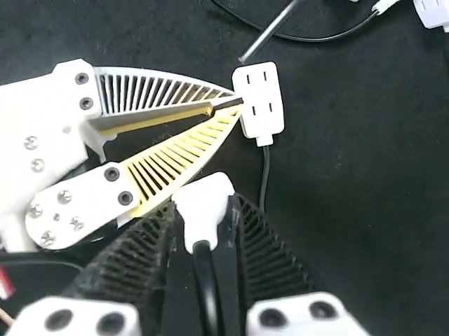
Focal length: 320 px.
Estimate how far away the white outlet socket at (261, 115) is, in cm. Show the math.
True span ~ 5.5 cm
Endpoints: (252, 65), (267, 145)
Span in pixels = sqrt((267 - 252)**2 + (145 - 65)**2) = 81 px
Distance = focal length * true span / span in pixels = 320 * 5.5 / 81 = 21.7 cm
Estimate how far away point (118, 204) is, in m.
0.112
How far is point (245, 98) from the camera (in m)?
0.217
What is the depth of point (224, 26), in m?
0.230
